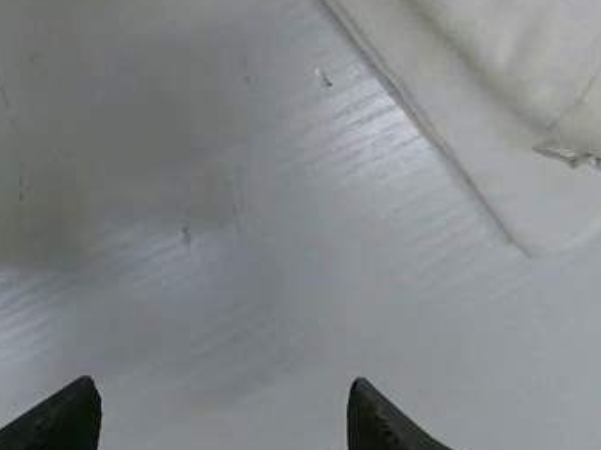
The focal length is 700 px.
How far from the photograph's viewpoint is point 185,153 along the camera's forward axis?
16.8 cm

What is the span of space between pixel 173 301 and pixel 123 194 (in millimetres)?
33

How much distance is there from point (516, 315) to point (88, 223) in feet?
0.474

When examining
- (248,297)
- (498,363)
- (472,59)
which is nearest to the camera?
(472,59)

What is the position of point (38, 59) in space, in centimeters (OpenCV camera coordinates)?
(-5.5, -3.5, 14.7)

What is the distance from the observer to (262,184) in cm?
17.9

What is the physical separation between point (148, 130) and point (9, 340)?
6.3 cm

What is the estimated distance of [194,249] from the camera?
0.587ft

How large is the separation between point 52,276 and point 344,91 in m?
0.085

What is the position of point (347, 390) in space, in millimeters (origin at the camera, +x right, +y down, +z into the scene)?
(15, 52, 219)

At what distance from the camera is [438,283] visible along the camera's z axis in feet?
0.709

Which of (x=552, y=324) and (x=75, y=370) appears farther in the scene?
(x=552, y=324)

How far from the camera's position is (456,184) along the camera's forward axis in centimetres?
20.4

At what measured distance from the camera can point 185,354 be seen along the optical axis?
190 mm

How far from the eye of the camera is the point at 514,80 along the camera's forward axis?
0.170m

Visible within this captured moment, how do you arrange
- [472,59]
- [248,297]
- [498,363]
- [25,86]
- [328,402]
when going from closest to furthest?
[25,86], [472,59], [248,297], [328,402], [498,363]

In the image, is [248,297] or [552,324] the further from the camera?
[552,324]

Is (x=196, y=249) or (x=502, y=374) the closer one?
(x=196, y=249)

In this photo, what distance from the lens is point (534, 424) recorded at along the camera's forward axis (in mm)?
264

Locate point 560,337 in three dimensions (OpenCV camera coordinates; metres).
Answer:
(0.091, 0.040, 0.249)

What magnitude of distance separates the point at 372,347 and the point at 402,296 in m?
0.019

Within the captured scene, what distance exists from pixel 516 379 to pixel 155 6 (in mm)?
176

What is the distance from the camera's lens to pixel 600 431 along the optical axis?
28.3cm
